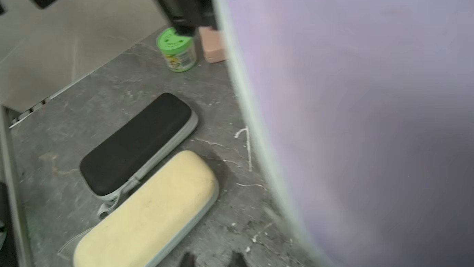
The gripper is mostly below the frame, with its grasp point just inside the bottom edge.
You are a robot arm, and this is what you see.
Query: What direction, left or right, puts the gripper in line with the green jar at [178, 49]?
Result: left
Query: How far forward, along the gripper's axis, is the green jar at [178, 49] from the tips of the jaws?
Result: 14 inches
